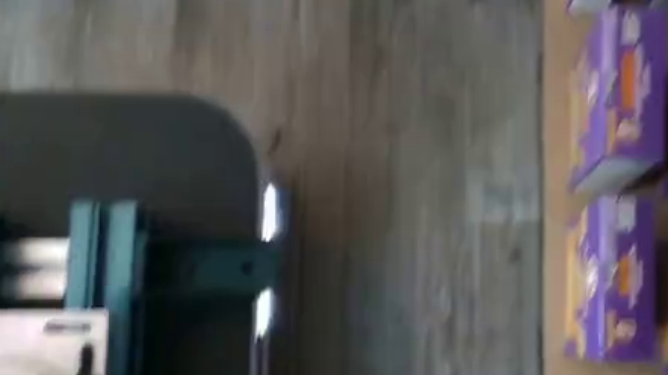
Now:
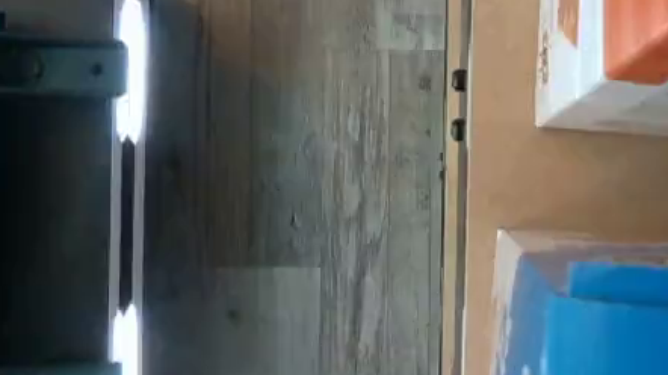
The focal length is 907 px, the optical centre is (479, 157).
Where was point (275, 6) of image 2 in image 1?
[369, 182]
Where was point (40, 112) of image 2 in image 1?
[183, 310]
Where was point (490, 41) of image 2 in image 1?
out of view
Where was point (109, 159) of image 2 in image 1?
[249, 359]
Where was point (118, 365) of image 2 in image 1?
out of view
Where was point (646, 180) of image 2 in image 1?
out of view
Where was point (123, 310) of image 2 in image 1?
out of view
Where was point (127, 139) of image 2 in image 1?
[260, 335]
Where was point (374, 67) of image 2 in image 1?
[465, 240]
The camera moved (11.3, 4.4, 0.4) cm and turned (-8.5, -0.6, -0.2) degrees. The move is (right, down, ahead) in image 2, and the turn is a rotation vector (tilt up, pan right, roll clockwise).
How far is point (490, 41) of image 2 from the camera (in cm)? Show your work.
Match in image 1: out of view, so can't triangulate
Depth ≈ 31.7 cm
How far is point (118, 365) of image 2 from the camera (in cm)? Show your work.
Match in image 1: out of view, so can't triangulate
Depth ≈ 66.0 cm
